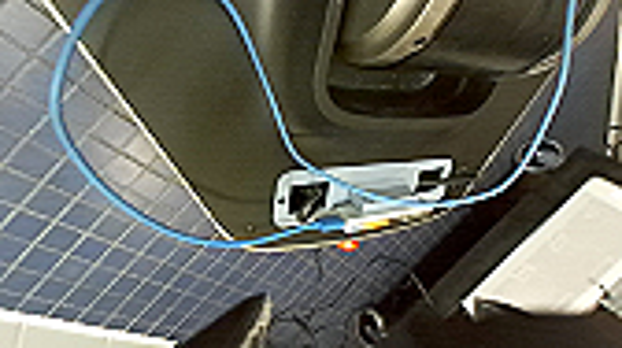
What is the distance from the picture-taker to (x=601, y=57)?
3.475 ft

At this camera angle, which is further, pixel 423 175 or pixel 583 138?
pixel 583 138

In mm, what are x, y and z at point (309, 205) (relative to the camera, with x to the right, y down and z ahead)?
(2, 18, 265)

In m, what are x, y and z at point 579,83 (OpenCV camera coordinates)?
(0.893, -0.326, 1.074)

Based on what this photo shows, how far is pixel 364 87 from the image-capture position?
1.056 ft

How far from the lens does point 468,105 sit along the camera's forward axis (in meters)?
0.324

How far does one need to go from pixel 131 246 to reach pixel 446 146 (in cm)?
54.9

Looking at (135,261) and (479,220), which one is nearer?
(135,261)

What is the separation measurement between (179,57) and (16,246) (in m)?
0.508

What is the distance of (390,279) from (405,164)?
88.2 centimetres

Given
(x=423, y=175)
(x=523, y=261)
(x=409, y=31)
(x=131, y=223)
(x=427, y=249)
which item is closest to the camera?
(x=409, y=31)

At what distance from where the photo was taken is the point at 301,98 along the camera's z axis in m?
0.236

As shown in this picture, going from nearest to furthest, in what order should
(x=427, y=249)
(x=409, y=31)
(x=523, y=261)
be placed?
(x=409, y=31)
(x=523, y=261)
(x=427, y=249)

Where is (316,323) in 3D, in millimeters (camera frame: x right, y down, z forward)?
(33, 445, 1044)

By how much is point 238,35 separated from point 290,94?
5.1 centimetres

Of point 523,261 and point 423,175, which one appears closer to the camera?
point 423,175

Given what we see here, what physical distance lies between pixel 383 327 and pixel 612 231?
68.5 cm

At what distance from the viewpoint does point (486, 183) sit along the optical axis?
111.6 centimetres

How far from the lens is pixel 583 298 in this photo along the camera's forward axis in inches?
32.05

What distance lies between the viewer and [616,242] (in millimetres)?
830

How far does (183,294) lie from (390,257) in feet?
2.084

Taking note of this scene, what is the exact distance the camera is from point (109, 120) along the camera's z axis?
48.0 cm

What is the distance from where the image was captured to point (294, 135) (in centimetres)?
25.5
